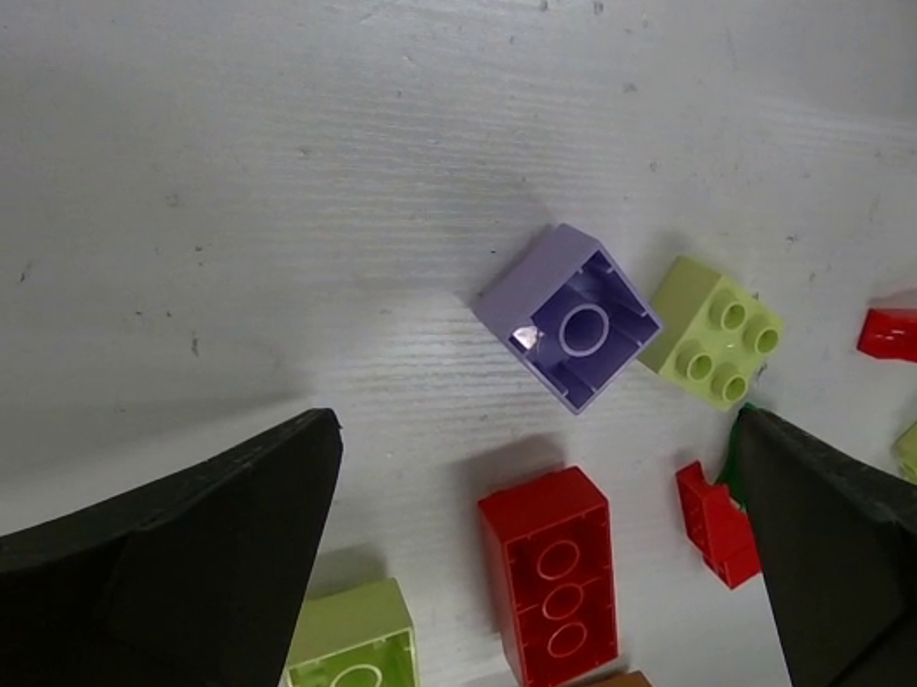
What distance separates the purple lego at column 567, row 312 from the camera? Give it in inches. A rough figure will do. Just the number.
6
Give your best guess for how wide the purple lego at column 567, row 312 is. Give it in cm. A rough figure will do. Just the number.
4
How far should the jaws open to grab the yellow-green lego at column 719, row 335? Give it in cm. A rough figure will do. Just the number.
4
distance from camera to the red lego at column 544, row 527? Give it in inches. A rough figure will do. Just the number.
7
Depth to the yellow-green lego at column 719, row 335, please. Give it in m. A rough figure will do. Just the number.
0.19
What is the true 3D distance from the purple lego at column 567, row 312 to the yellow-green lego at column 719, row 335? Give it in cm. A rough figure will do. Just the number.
5
